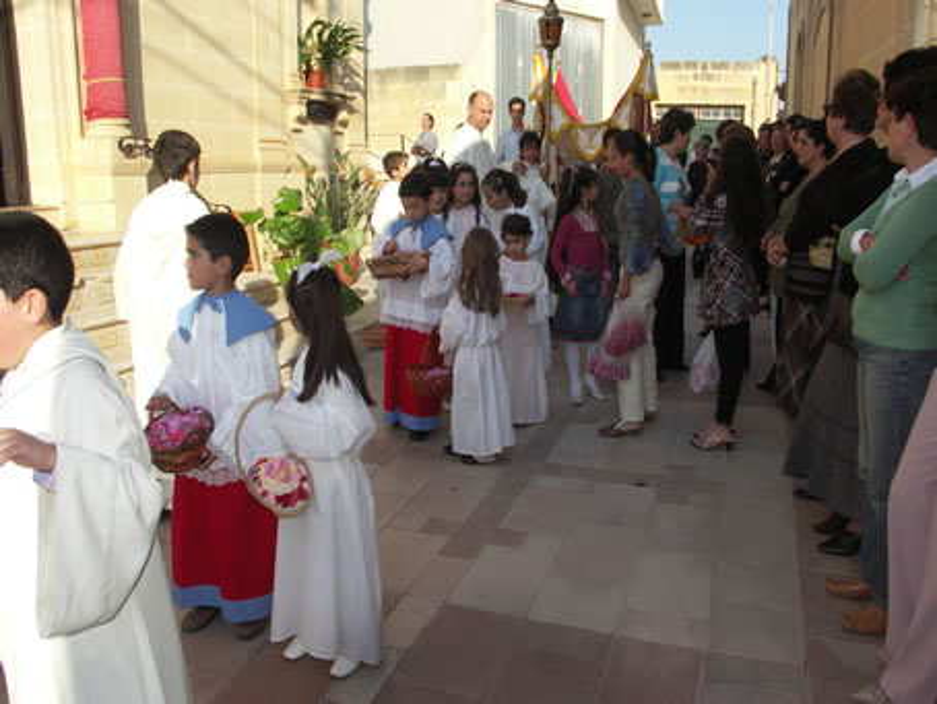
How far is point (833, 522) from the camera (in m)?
4.281
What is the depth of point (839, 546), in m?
4.113
